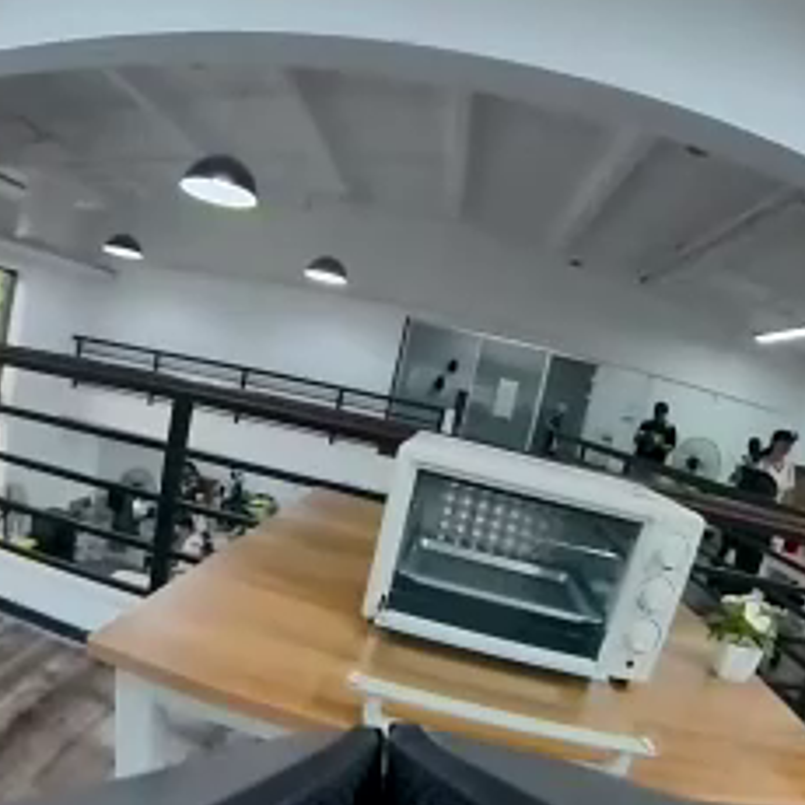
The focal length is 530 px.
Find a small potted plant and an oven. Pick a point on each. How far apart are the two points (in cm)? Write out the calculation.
Small potted plant: at (740, 635), depth ≈ 78.5 cm
Oven: at (537, 565), depth ≈ 93.2 cm
Gap in the image plane ≈ 34.6 cm
Depth gap = 93.2 − 78.5 = 14.7 cm
Total distance = √(gap in the image plane² + depth gap²) = √(34.6² + 14.7²) = 37.6 cm
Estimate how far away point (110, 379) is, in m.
1.658
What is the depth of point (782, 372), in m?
5.432
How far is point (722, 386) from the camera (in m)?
5.537
